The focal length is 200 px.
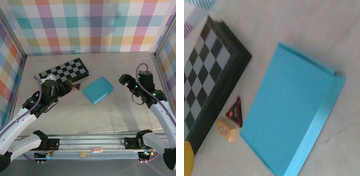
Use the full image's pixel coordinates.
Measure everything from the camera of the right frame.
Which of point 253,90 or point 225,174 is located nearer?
point 253,90

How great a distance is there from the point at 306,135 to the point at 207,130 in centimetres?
32.8

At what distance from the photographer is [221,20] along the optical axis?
56.4 cm

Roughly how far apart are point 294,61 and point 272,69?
51 millimetres

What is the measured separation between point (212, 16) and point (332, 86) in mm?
457

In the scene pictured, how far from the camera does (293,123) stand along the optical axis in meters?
0.327

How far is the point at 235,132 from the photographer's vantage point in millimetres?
478

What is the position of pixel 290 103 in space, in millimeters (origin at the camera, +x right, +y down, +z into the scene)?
(31, 25, 334)

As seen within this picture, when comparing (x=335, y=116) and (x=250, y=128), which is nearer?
(x=335, y=116)

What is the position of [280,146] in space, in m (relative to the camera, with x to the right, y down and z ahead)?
(0.014, 0.097, 0.344)

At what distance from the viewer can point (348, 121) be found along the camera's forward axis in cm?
29.5

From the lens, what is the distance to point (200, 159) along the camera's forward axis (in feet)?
1.888

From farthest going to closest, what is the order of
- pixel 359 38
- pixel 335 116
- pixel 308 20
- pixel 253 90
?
pixel 253 90 > pixel 308 20 > pixel 335 116 > pixel 359 38

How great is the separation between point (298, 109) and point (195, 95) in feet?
1.059

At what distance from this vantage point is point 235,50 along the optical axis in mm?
444

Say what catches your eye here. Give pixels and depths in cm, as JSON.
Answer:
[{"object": "box", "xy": [292, 115], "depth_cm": 33.1}]

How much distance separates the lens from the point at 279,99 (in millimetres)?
352

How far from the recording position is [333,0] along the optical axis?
32.5 centimetres
